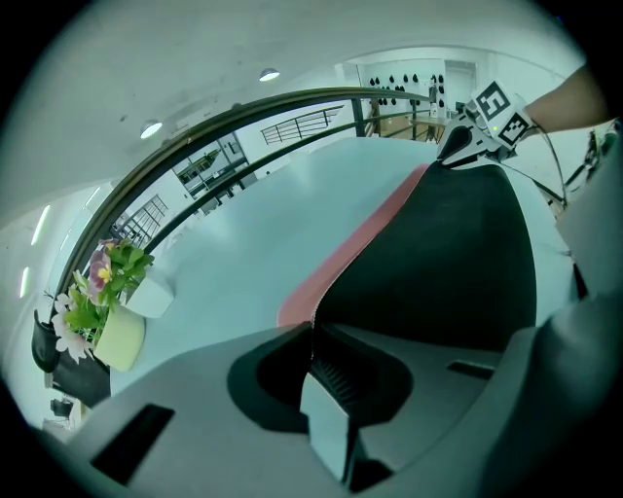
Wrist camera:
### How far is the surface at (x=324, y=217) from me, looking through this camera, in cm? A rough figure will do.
about 23 cm

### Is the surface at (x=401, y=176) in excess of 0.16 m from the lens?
yep

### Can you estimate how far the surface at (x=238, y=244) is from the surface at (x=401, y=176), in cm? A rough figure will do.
about 35 cm

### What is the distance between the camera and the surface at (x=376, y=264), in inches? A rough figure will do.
about 5 in

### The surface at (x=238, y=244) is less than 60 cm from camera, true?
yep

